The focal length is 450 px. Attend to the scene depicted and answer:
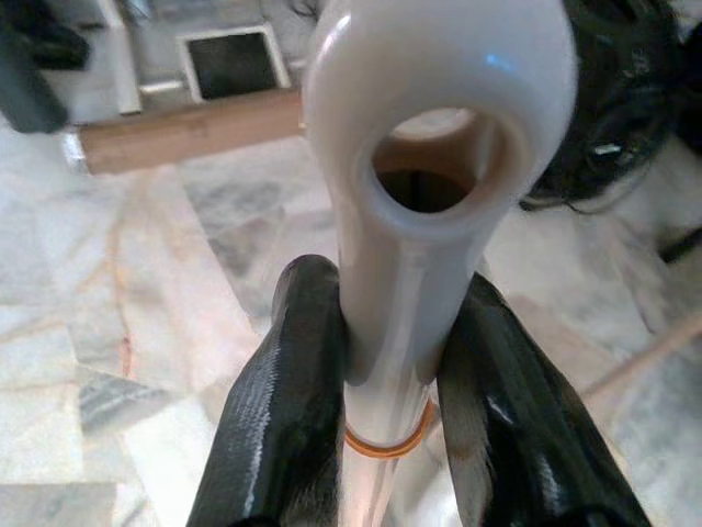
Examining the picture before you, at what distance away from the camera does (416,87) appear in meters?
0.072

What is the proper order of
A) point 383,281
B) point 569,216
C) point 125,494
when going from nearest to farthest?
point 383,281 < point 125,494 < point 569,216

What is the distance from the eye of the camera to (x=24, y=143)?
1011mm

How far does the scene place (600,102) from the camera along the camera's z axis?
840mm

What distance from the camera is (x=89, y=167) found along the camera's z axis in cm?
94.5

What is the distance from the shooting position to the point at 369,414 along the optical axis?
99mm

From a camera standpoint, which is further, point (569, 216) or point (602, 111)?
point (569, 216)

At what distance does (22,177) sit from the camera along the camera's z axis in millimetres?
966

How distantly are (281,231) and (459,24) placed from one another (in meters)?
0.907

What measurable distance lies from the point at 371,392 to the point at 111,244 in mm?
964

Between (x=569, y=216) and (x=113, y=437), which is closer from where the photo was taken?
(x=113, y=437)

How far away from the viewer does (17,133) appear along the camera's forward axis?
1.023m

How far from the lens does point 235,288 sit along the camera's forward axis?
0.888 meters

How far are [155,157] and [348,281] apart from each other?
104.6cm

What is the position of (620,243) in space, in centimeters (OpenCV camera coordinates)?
(60.4, -4.2, 102.0)

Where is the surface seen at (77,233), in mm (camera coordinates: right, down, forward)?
(-576, -58, 915)

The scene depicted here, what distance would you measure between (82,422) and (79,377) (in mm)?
81

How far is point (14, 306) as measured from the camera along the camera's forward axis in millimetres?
838

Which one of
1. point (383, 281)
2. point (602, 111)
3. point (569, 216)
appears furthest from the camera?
point (569, 216)

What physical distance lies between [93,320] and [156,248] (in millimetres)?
178

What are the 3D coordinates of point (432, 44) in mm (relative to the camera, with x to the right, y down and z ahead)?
(12, -33, 68)

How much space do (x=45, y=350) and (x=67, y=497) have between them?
0.854ft

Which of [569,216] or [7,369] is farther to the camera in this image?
[569,216]
